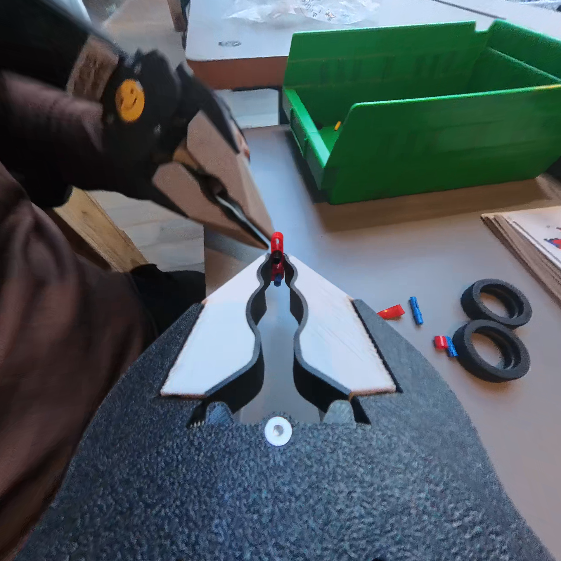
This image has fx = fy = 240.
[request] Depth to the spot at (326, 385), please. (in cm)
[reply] 6.6 cm
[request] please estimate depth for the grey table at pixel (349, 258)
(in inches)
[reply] 8.9 in
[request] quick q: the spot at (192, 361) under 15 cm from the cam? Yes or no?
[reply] yes
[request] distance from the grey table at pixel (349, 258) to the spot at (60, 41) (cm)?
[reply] 23.3 cm
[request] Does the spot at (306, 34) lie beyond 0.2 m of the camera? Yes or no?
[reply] yes
